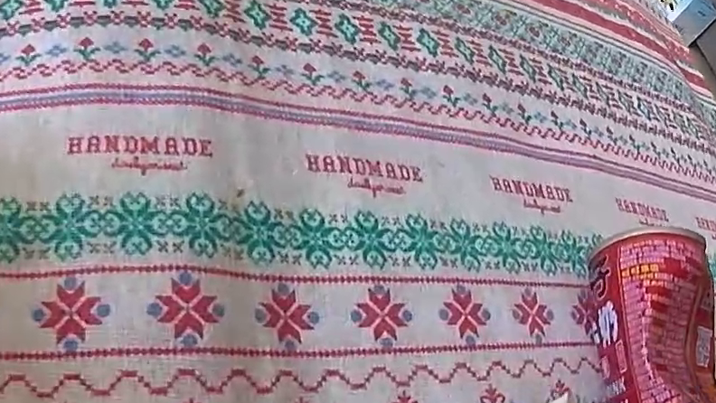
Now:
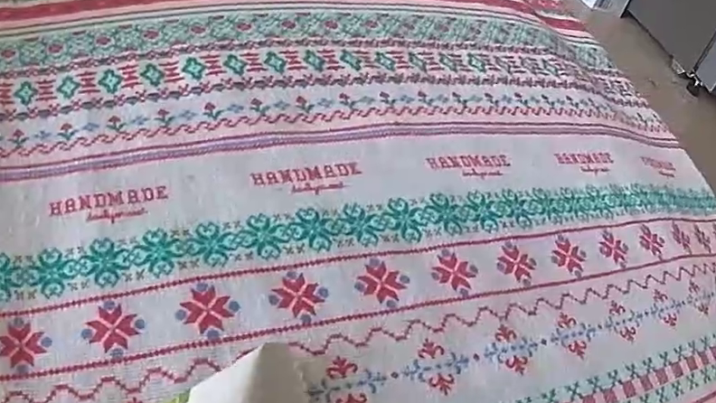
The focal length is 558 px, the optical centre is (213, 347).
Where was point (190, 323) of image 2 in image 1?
[451, 325]
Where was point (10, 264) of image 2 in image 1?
[271, 218]
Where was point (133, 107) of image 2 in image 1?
[375, 66]
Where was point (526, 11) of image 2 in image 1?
[670, 59]
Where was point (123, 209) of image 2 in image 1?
[383, 182]
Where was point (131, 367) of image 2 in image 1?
[400, 359]
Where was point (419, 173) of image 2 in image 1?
[611, 212]
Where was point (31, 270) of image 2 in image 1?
[293, 230]
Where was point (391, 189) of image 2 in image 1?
[594, 224]
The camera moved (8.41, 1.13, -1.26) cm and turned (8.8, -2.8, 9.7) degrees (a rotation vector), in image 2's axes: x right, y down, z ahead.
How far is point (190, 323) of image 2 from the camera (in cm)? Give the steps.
Match in image 1: (451, 325)
Lens distortion: too large to triangulate
Depth ≈ 16.2 cm
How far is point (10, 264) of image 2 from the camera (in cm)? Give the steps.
Match in image 1: (271, 218)
Lens distortion: too large to triangulate
Depth ≈ 16.8 cm
